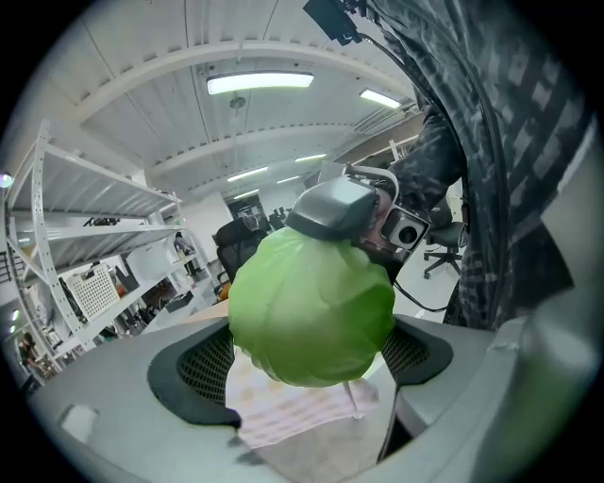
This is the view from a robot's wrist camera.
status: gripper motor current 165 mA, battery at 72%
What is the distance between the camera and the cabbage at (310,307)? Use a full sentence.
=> In this image, the depth of the cabbage at (310,307) is roughly 0.2 ft.
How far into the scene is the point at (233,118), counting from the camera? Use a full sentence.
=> Measured from the camera, the point at (233,118) is 5.0 ft away.
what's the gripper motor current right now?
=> the gripper motor current is 165 mA.
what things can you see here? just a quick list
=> a cabbage, metal shelves, office chairs, ceiling lights, a checked cloth and a person's arm
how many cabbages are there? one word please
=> one
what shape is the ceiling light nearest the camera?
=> a long, thin rectangle
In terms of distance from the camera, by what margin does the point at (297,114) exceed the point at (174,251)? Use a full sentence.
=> From the viewpoint, the point at (297,114) is farther than the point at (174,251) by approximately 2.0 ft.
